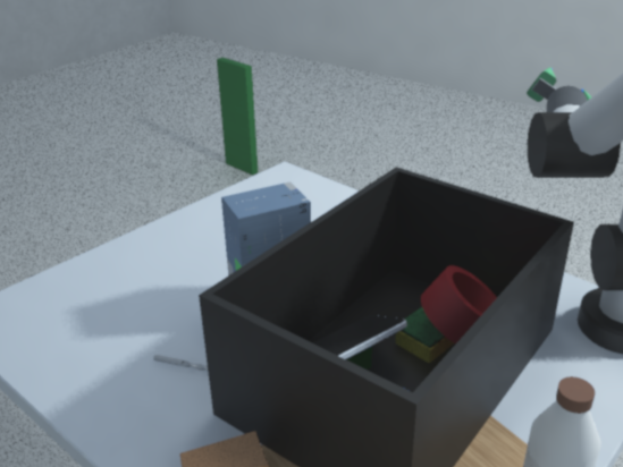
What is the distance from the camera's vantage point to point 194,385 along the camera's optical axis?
844 mm

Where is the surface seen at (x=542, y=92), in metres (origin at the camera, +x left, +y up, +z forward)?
(-0.351, 0.214, 1.016)

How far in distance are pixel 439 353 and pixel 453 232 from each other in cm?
17.2

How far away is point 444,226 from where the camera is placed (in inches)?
37.22

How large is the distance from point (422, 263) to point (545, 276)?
235 millimetres

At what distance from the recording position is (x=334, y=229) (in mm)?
868

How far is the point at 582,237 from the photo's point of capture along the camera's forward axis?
2.586 metres

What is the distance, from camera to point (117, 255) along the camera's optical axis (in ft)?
3.597

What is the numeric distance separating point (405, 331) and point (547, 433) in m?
0.305

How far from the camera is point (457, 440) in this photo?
70.8 cm

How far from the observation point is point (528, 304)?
769 mm

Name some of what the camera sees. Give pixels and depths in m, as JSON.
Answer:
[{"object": "bottle", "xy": [562, 449], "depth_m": 0.570}]

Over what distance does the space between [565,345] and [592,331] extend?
39mm

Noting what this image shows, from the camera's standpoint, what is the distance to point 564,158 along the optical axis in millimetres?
829

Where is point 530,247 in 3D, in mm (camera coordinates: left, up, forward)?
(-283, -18, 872)
